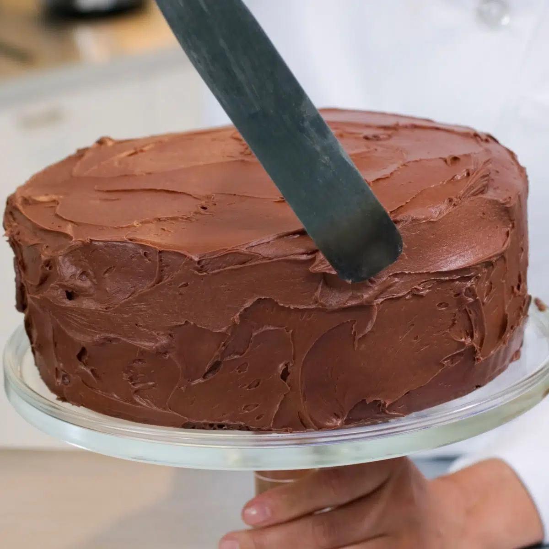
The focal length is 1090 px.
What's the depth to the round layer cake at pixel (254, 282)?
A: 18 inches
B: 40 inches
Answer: A
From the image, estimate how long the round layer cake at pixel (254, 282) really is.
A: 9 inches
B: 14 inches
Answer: A
